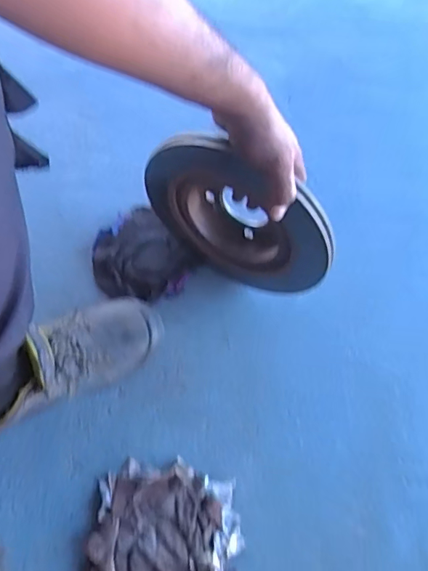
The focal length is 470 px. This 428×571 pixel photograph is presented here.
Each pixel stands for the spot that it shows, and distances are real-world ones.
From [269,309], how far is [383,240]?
0.235 metres

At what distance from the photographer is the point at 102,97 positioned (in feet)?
2.437

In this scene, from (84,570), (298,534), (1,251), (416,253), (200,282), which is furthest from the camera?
(416,253)

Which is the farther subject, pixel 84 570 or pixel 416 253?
pixel 416 253

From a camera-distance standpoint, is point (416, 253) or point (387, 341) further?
point (416, 253)

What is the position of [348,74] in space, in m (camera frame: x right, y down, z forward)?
(0.253, -0.401, 0.899)

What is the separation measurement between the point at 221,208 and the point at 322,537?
42.9cm

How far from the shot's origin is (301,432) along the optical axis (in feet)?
2.051

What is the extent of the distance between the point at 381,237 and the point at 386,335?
0.170 meters

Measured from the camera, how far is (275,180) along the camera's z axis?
1.485 ft

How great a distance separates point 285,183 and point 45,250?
40.3 centimetres

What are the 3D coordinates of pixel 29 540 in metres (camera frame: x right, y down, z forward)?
(-0.221, 0.304, 0.549)

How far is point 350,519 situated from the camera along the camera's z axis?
59.4 centimetres

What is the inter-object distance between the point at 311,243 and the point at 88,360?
11.80 inches

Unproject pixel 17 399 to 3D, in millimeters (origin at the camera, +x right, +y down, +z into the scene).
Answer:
(-214, 124, 497)

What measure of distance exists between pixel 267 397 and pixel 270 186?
30.3 centimetres

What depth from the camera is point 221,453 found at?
0.609 metres

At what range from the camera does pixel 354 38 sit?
0.940 metres

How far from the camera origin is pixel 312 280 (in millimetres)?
589

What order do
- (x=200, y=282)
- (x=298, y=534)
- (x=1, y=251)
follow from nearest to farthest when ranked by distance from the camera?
(x=1, y=251) < (x=298, y=534) < (x=200, y=282)

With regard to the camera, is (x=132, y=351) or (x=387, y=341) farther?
(x=387, y=341)

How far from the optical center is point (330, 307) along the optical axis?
0.687 m

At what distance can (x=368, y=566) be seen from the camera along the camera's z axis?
0.577 metres
